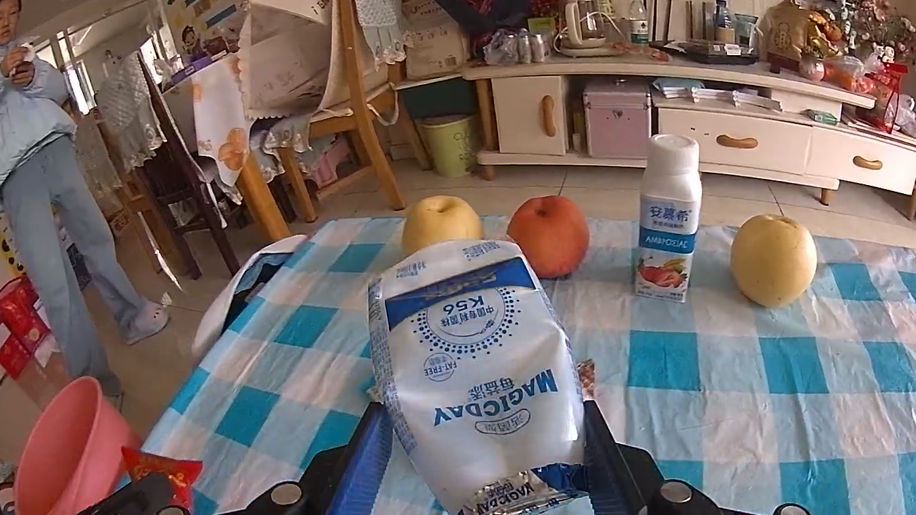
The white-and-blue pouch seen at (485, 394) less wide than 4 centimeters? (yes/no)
No

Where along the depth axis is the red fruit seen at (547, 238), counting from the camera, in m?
0.351 meters

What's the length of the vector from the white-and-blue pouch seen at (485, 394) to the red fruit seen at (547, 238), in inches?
10.3 inches

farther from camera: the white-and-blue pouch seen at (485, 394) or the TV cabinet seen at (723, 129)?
The TV cabinet

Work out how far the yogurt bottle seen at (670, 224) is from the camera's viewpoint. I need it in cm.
29.2 centimeters

